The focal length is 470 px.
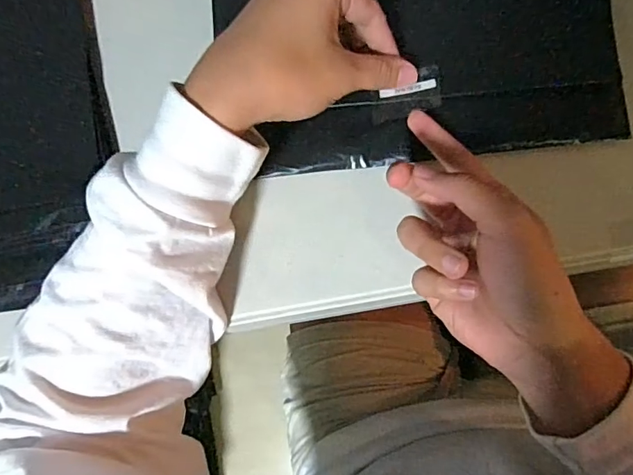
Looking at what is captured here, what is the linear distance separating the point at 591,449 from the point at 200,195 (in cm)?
26.6

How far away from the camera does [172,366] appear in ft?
1.062

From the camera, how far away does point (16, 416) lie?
279mm

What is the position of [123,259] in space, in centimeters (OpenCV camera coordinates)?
(-10.7, 1.3, 27.0)

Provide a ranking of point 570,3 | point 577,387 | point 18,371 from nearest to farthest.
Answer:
point 577,387
point 18,371
point 570,3

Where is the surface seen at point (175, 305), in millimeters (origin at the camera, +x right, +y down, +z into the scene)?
(-89, 43, 303)

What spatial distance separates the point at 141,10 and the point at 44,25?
286 mm

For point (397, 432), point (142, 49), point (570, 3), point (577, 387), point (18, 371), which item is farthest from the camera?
point (397, 432)

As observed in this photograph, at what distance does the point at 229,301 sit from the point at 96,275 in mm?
90

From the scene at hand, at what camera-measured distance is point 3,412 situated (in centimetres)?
28.0

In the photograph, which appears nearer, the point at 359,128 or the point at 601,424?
the point at 601,424

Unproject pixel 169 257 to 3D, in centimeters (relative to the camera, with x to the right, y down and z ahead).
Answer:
(-8.5, 1.2, 28.2)

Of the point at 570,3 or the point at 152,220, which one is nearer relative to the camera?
the point at 152,220

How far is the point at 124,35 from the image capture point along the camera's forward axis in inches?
15.60

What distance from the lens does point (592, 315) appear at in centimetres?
46.3

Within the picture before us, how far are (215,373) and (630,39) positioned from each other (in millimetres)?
974

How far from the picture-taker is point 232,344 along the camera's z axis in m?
1.068

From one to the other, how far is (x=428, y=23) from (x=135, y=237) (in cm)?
24.6

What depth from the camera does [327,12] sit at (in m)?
0.272

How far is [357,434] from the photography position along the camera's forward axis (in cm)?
46.0

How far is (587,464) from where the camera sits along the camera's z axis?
0.848 feet

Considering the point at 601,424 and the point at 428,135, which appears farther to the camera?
the point at 428,135

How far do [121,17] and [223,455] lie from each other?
3.054 feet
